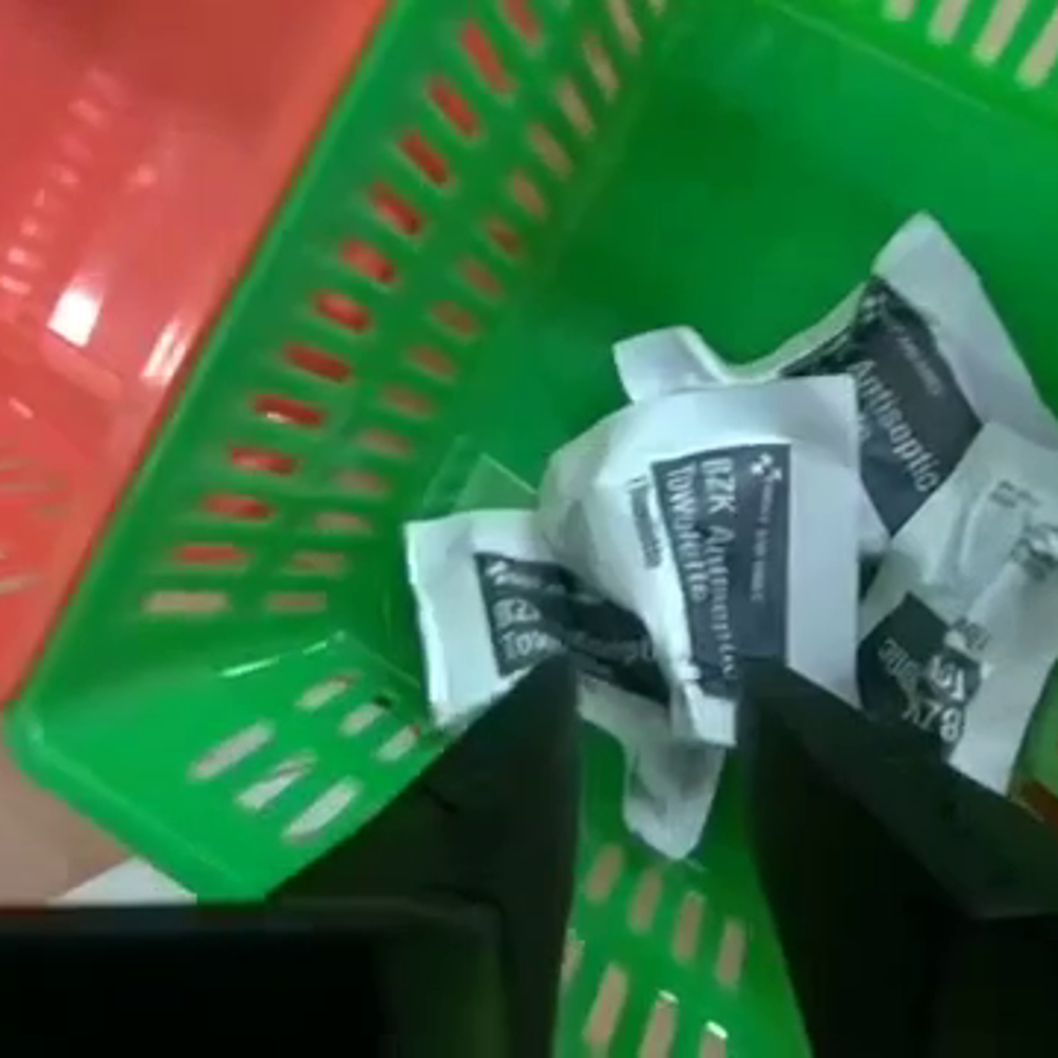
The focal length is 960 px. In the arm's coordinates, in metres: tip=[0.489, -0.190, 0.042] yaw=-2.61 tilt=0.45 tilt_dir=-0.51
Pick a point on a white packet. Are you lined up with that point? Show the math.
White packet: at (695, 559)
Where the gripper would land: (686, 676)
Gap right in the picture ≈ 0.001 m
Gap up in the picture ≈ 0.014 m
Picture right, in the arm's axes = (cos(yaw), sin(yaw)) = (cos(-2.61), sin(-2.61)) = (-0.862, -0.507)
Picture up, in the arm's axes = (-sin(yaw), cos(yaw)) = (0.507, -0.862)
Move = gap right × picture right + gap up × picture up = 0.001 × (-0.862, -0.507) + 0.014 × (0.507, -0.862) = (0.006, -0.013) m
Goal = tip + move = (0.489, -0.190) + (0.006, -0.013) = (0.495, -0.203) m
Length of the move = √(0.006² + (-0.013)²) = 0.014 m
Lined up (within 0.02 m)? 0.014 < 0.02, so yes
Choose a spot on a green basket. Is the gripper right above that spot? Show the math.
Green basket: at (1033, 177)
Where the gripper would land: (686, 676)
Gap right in the picture ≈ 0.047 m
Gap up in the picture ≈ 0.071 m
Picture right, in the arm's axes = (cos(yaw), sin(yaw)) = (cos(-2.61), sin(-2.61)) = (-0.862, -0.507)
Picture up, in the arm's axes = (-sin(yaw), cos(yaw)) = (0.507, -0.862)
Move = gap right × picture right + gap up × picture up = 0.047 × (-0.862, -0.507) + 0.071 × (0.507, -0.862) = (-0.005, -0.085) m
Goal = tip + move = (0.489, -0.190) + (-0.005, -0.085) = (0.484, -0.275) m
Length of the move = √((-0.005)² + (-0.085)²) = 0.085 m
Lined up (within 0.02 m)? 0.085 ≥ 0.02, so no
